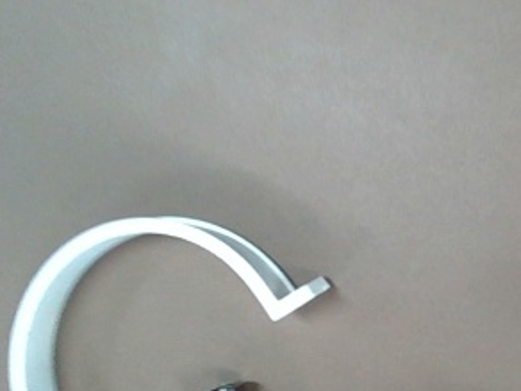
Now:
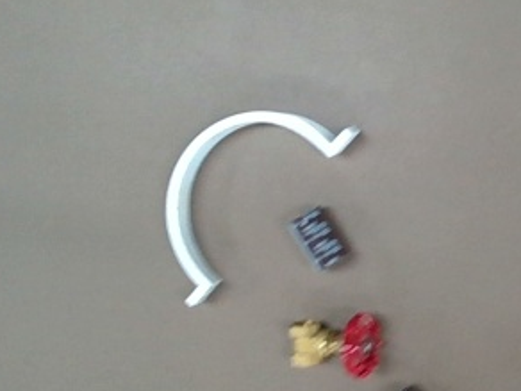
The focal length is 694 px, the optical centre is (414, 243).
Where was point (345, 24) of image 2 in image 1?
[345, 120]
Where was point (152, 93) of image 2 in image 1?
[41, 149]
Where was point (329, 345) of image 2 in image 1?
out of view
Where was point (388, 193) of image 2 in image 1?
[351, 388]
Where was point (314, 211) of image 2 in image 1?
out of view
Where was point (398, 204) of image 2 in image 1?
out of view
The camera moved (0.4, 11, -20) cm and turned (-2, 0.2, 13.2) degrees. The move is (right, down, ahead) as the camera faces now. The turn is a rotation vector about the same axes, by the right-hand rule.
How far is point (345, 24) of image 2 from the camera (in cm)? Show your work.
Same point in image 1: (345, 120)
Lens distortion: small
With the camera's turn undone = (345, 120) rotated by (2, -0.2, -13.2) degrees = (313, 114)
Parallax in y = 114 − 24 = 90 px
Pixels from centre = 114 − 243 = -129 px
Depth = (focal length × move down − pixels from centre × move ahead) / parallax = (694 × 11 − (-129) × (-20)) / 90 = (7634 − 2580) / 90 = 5054 / 90 = 56.2 cm
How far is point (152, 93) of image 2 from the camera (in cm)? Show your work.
Same point in image 1: (41, 149)
Lens distortion: small
With the camera's turn undone = (41, 149) rotated by (2, -0.2, -13.2) degrees = (22, 213)
Parallax in x = 22 − 152 = -130 px
Pixels from centre = 22 − 414 = -392 px
Depth = (focal length × move right − pixels from centre × move ahead) / parallax = (694 × 0.4 − (-392) × (-20)) / (-130) = (277.6 − 7840) / (-130) = -7562.4 / (-130) = 58.2 cm
